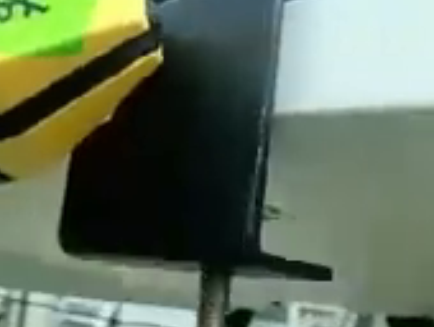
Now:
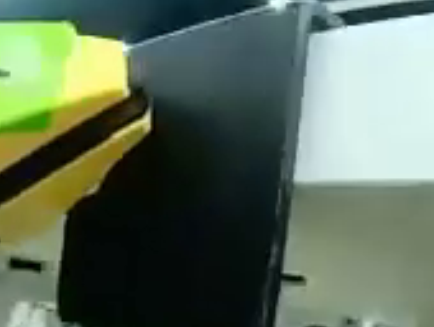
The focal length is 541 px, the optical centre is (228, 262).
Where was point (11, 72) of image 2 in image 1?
moved
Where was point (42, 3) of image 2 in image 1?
out of view
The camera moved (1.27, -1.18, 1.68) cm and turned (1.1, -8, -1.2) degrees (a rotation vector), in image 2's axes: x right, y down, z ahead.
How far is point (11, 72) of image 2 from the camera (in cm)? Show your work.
Match in image 1: it moved, so can't triangulate
Depth: about 7.1 cm
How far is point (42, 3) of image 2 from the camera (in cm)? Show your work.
Match in image 1: out of view, so can't triangulate
Depth: about 380.4 cm
